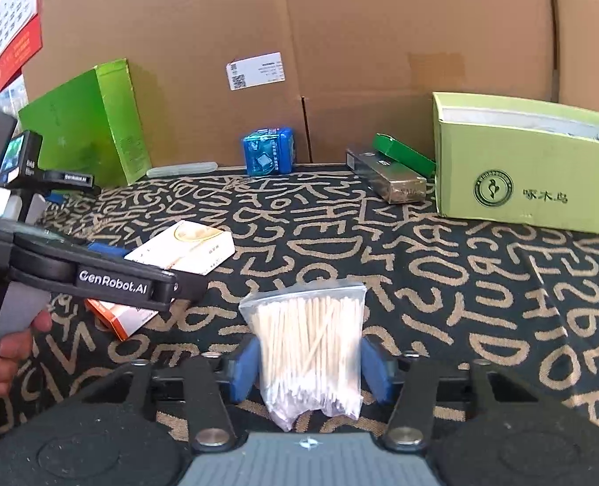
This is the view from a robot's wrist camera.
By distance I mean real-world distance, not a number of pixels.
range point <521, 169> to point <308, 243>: 188mm
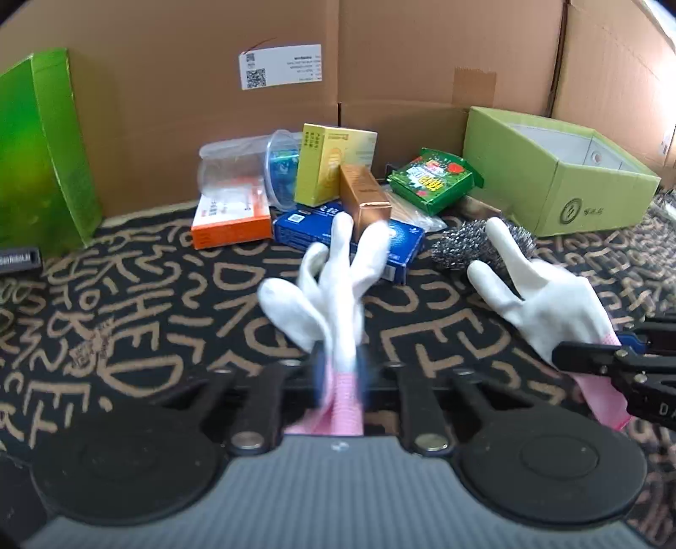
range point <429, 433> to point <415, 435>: 3mm
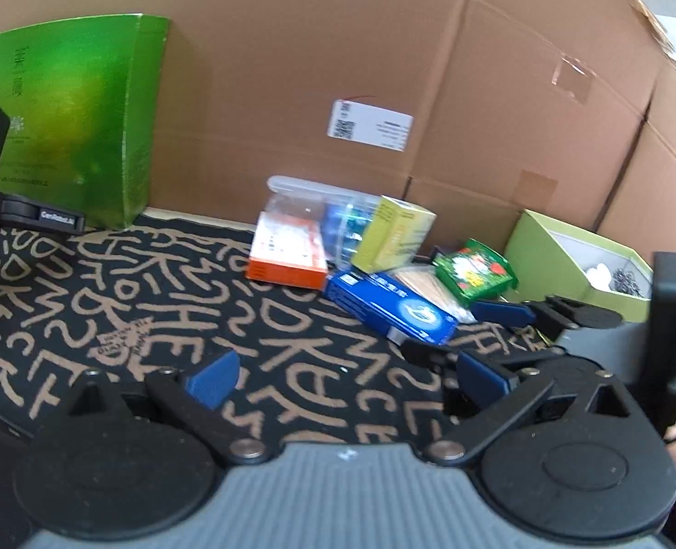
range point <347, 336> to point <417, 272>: 133mm
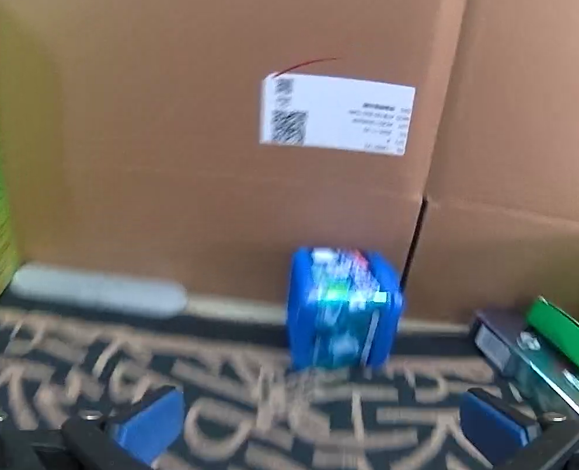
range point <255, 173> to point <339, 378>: 127mm
